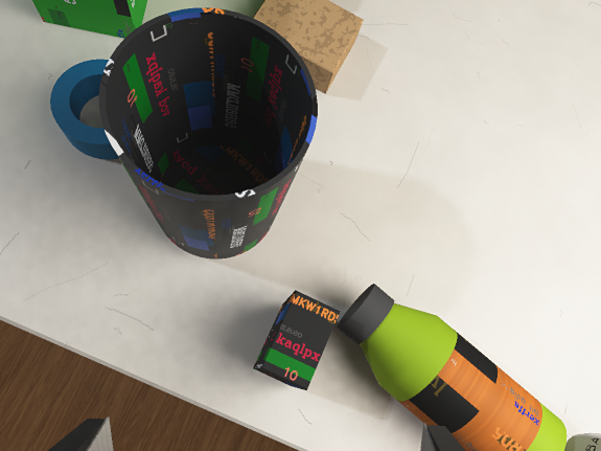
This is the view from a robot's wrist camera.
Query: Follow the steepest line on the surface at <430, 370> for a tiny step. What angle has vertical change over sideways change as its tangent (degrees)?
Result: 18°
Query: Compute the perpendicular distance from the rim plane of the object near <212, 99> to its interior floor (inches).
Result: 4.0 inches
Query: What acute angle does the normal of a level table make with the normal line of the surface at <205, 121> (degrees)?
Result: 88°
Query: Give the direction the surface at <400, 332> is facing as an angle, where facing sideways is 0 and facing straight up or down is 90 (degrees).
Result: 66°
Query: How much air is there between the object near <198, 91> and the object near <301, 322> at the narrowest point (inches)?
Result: 1.3 inches
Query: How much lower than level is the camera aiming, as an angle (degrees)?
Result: 71°
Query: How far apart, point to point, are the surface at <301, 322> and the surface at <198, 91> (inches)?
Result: 4.7 inches
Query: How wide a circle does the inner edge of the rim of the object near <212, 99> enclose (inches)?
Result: 2.9 inches
